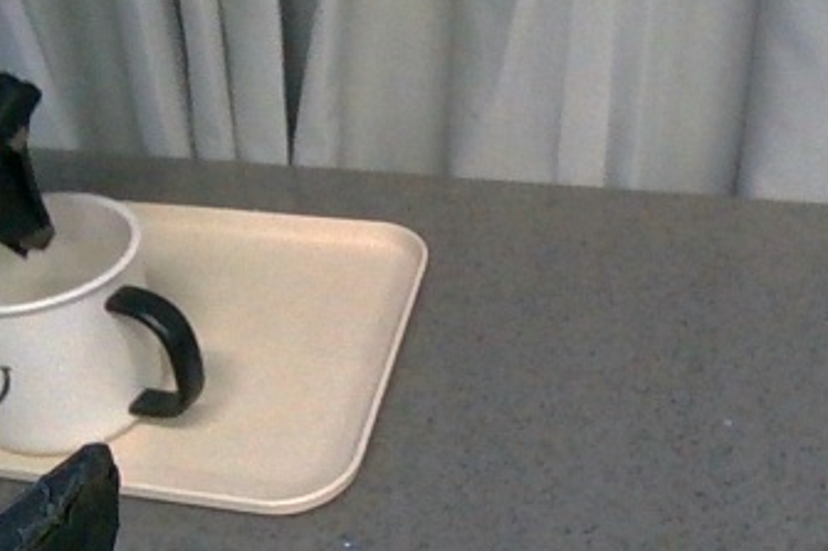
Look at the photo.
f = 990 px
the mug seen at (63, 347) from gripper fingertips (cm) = 35
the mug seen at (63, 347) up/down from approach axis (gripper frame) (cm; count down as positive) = 17
